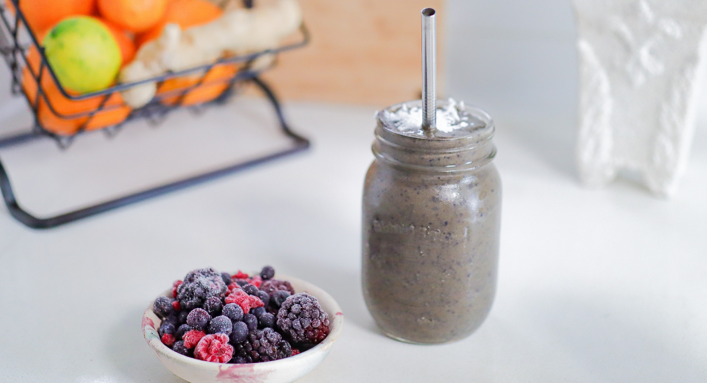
To pick up the metal straw near (428, 68), how wide is it across?
The metal straw near (428, 68) measures 7mm across.

To pick up the glass jar near (432, 228), how wide is it across?
The glass jar near (432, 228) measures 78mm across.

To pick up the green lime, how wide is it across?
The green lime measures 56mm across.

Please, the length of the glass jar near (432, 228)?
End to end, the glass jar near (432, 228) spans about 140mm.

